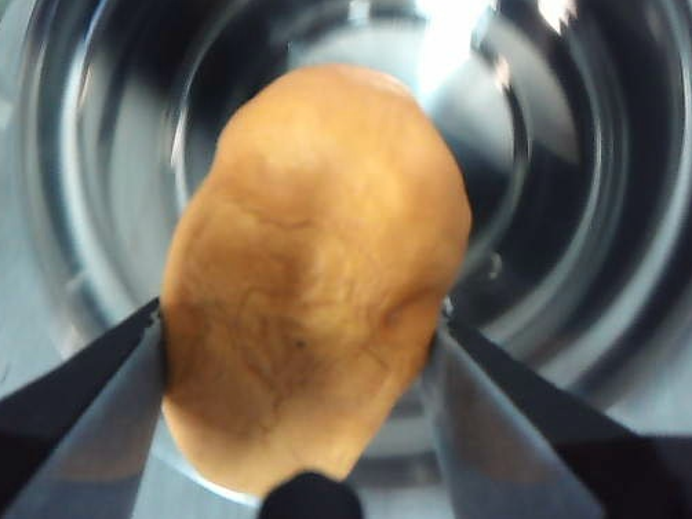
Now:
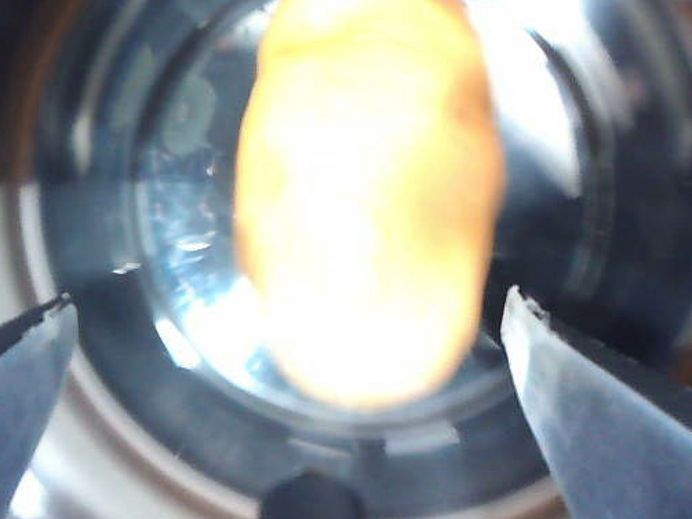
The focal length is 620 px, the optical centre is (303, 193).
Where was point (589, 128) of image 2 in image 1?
[513, 96]
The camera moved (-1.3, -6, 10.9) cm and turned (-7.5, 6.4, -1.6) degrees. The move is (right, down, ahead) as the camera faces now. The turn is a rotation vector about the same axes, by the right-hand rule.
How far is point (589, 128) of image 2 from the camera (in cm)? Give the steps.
Match in image 1: (513, 96)
Lens distortion: small
Corrected for the turn = (513, 96) rotated by (7.5, -6.4, 1.6) degrees = (447, 20)
Disparity in x = 447 - 589 = -142 px
Pixels from centre = 447 - 303 = 144 px
Depth = (focal length * move right - pixels from centre * move ahead) / disparity = (620 * (-1.3) - 144 * 10.9) / (-142) = (-806 - 1569.6) / (-142) = -2375.6 / (-142) = 16.7 cm
